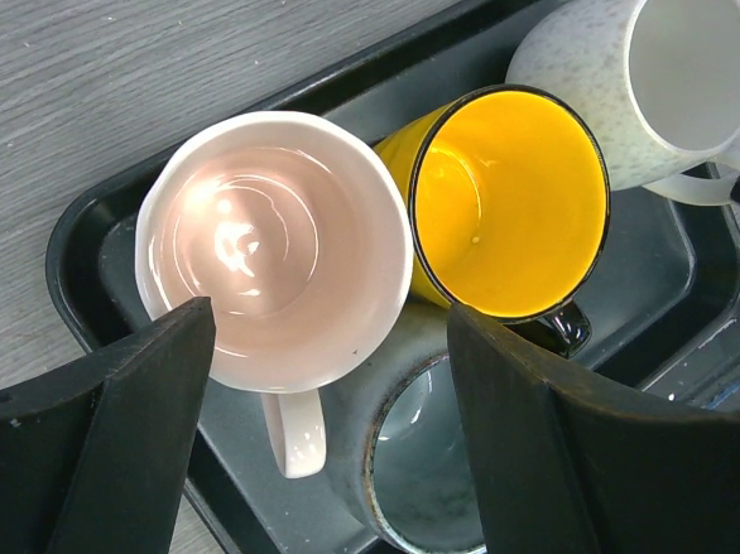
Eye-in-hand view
[request] For the yellow cup to switch to the other side of the gripper, must it move right or left in the camera's view?
Options: right | left
[reply] left
[request] Suppose a camera move to centre the yellow cup is too large. Which side of centre will the yellow cup end up on, left or right?
Options: left | right
[reply] left
